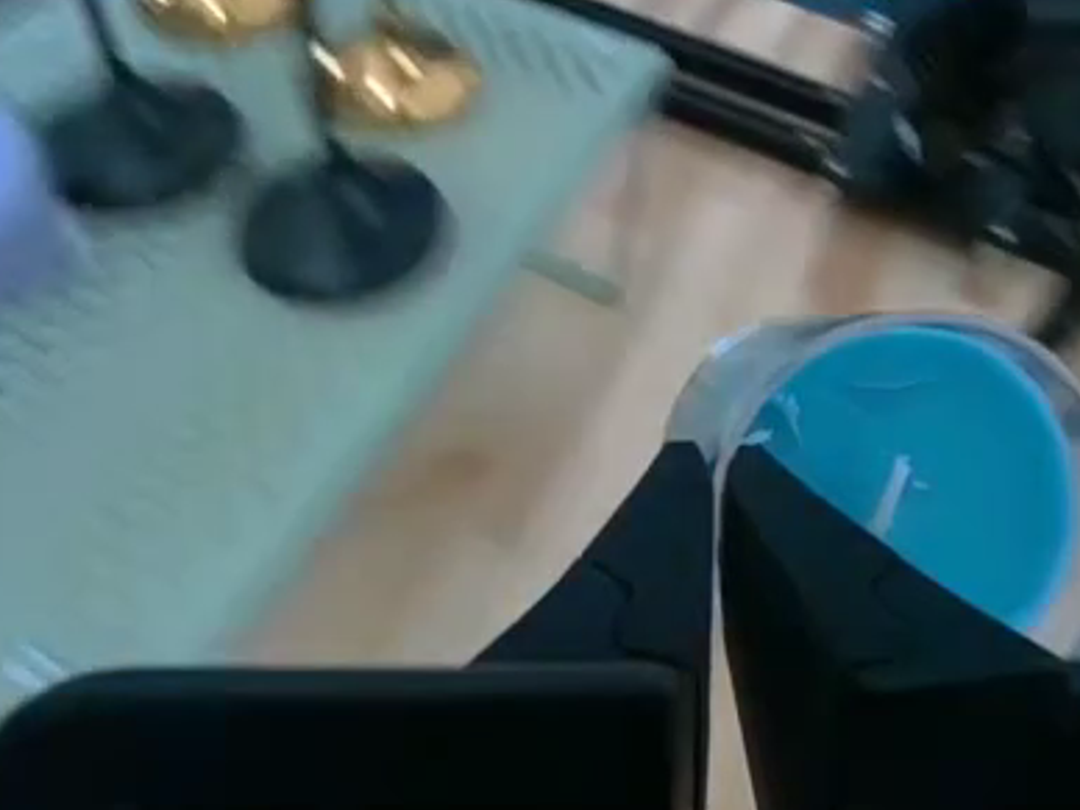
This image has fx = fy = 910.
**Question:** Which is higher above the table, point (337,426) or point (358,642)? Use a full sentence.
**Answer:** Of point (337,426) and point (358,642), point (337,426) is higher.

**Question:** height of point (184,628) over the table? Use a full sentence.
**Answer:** Point (184,628) is 15.7 centimetres above the table.

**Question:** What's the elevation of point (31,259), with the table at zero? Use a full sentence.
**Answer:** Relative to the table, the height of point (31,259) is 16.1 centimetres.

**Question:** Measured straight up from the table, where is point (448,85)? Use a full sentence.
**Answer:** Point (448,85) is 16.0 centimetres above the table.

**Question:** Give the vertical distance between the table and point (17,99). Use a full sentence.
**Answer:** Relative to the table, the height of point (17,99) is 15.3 centimetres.

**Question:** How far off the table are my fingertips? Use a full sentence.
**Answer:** The fingertips are 28.4 centimetres off the table.

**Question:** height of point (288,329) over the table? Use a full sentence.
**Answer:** Point (288,329) is 15.4 centimetres above the table.

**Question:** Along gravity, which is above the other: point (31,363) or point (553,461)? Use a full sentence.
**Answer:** Of point (31,363) and point (553,461), point (31,363) is higher.

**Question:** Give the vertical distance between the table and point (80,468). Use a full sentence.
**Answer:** Point (80,468) is 15.5 centimetres above the table.

